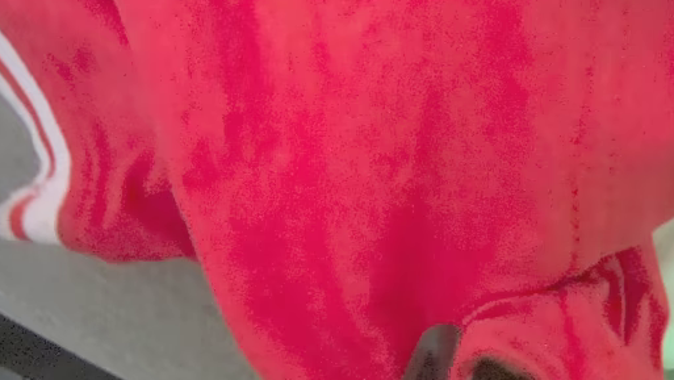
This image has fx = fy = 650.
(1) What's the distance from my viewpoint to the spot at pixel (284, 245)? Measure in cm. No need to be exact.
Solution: 13 centimetres.
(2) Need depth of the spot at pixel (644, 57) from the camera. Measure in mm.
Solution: 103 millimetres.
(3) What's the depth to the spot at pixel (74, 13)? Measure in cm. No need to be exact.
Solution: 16 centimetres.
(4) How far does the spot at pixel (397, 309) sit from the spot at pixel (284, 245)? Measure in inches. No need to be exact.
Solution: 1 inch.
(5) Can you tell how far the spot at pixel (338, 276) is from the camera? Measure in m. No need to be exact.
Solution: 0.12 metres.
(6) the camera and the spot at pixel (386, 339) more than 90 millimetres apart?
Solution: Yes.
